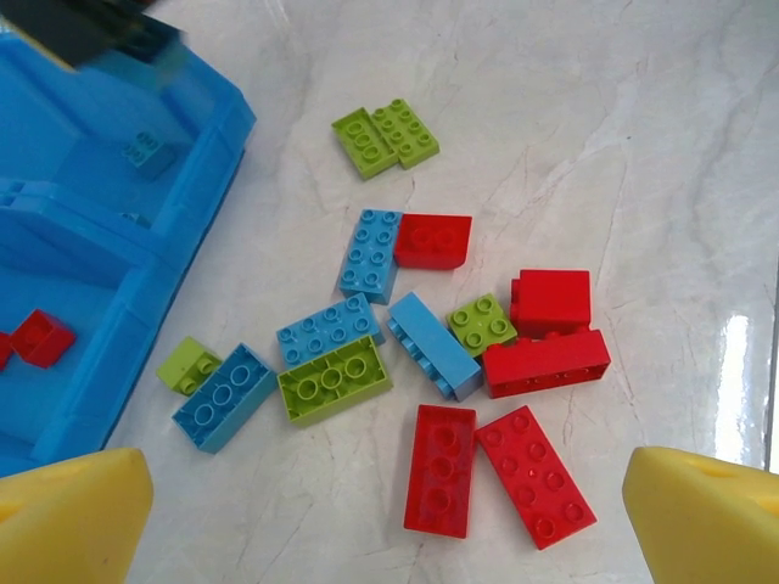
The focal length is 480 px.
> Is the breadth of the blue lego located at 223,394 smaller than 50 mm? (Y/N)
Y
> How much does the blue lego located at 223,394 measure along its longest side?
63 mm
